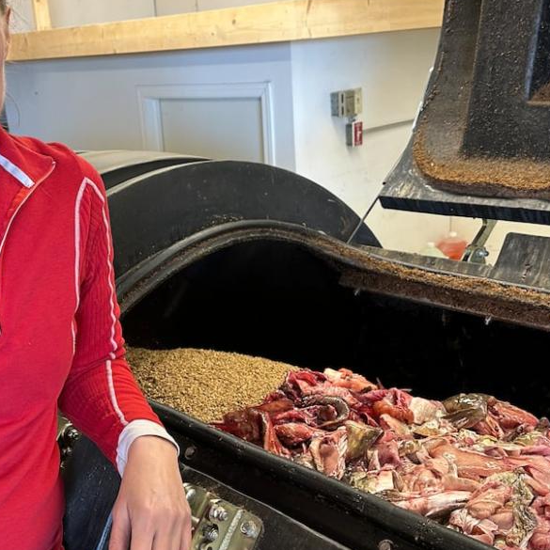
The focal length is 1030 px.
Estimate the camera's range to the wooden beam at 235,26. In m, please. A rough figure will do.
roughly 2.12 m

